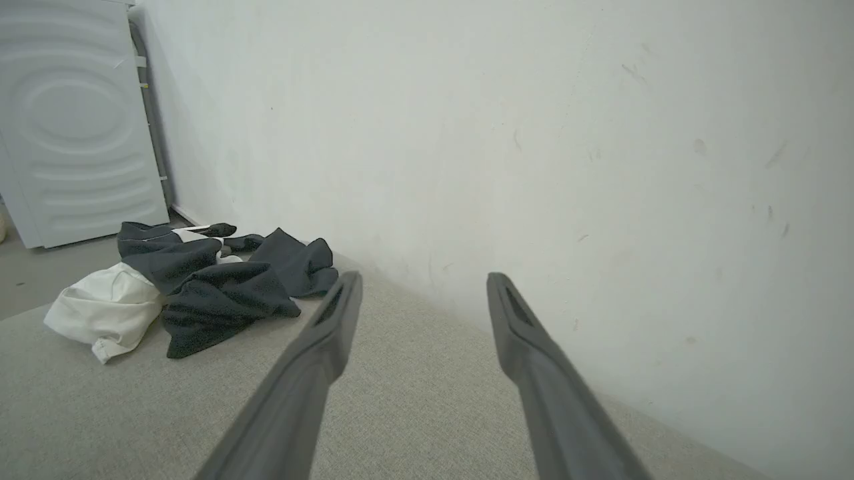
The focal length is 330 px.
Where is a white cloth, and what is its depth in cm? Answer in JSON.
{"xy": [102, 314], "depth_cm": 30.6}
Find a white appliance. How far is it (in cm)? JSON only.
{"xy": [78, 167], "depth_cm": 115.7}
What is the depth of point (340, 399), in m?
0.287
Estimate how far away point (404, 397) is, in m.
0.299
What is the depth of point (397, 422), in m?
0.273
